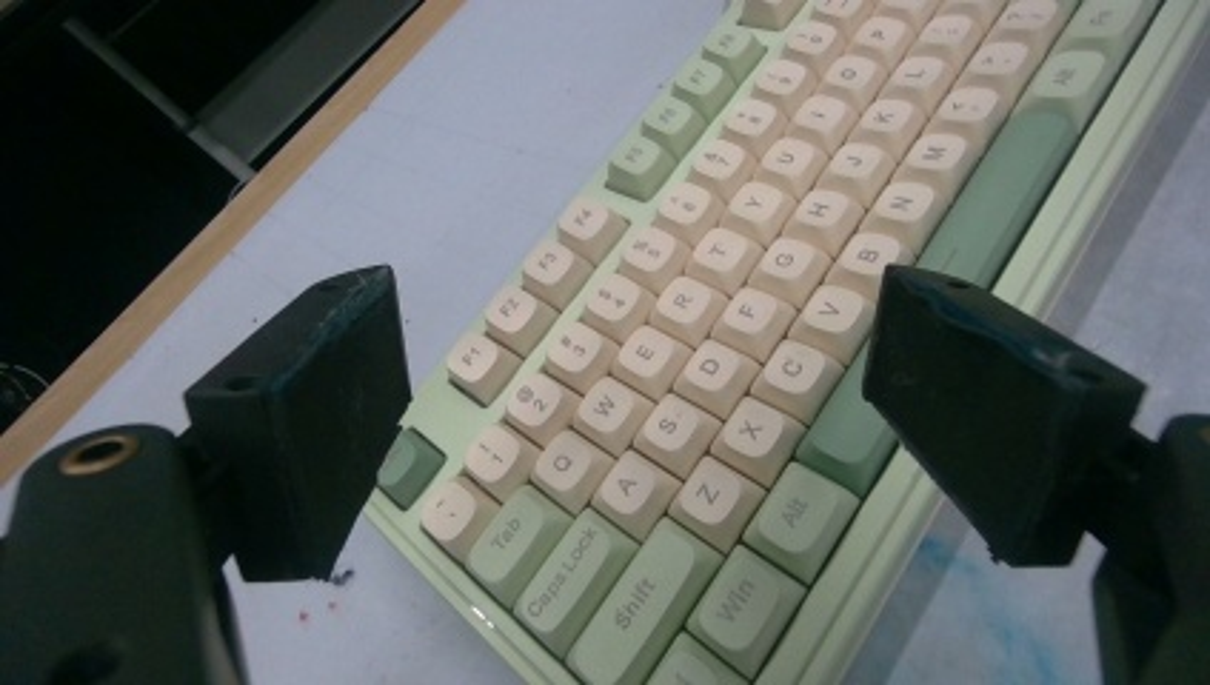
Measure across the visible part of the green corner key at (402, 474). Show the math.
True span ≈ 1.8 cm
Endpoints: (387, 495), (426, 442)
Apparent span = √((426 − 387)² + (495 − 442)²) = 66 px
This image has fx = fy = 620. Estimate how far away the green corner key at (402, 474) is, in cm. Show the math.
Depth = focal length × true span ÷ apparent span = 620 × 1.8 ÷ 66 = 16.9 cm
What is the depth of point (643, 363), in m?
0.171
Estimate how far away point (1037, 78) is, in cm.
17.3
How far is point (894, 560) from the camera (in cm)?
13.6
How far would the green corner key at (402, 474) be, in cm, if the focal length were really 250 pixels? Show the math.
Depth = focal length × true span ÷ apparent span = 250 × 1.8 ÷ 66 = 6.8 cm
